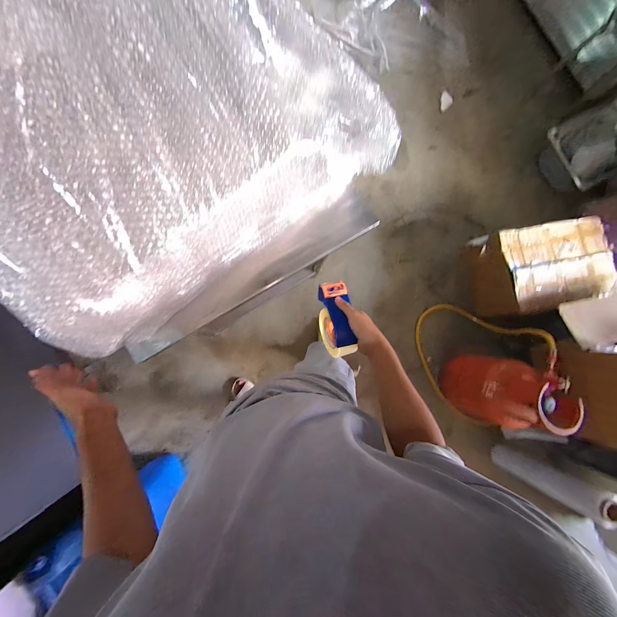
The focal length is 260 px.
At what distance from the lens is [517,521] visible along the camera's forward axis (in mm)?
196

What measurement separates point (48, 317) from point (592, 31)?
268.5 cm

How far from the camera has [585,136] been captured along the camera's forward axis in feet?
5.093

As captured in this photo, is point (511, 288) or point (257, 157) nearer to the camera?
point (257, 157)

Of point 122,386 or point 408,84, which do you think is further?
point 408,84

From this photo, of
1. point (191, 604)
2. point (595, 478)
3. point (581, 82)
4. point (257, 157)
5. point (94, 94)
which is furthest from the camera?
point (581, 82)

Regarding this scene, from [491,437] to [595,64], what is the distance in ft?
7.125

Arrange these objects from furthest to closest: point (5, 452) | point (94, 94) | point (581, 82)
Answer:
point (581, 82) → point (5, 452) → point (94, 94)

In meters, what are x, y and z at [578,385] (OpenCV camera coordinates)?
(1.194, 0.342, 1.162)

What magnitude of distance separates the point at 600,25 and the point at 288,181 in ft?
7.394

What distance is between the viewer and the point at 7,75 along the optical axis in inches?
11.36

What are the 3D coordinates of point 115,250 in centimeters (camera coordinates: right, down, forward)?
(-27.9, -8.4, 38.0)

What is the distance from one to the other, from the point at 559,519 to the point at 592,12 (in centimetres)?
272.0

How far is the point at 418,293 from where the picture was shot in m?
1.575

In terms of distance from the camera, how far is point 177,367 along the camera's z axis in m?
1.325

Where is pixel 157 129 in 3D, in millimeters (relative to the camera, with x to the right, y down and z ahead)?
(-206, -245, 360)

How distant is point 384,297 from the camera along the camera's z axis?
1562 millimetres

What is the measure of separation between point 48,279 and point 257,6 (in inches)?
18.57

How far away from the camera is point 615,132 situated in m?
1.488

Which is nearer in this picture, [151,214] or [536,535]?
[536,535]

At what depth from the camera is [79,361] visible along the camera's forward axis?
127.9 cm

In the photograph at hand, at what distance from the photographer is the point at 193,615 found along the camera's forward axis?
0.550 ft

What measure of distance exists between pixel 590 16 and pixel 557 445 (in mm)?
2358
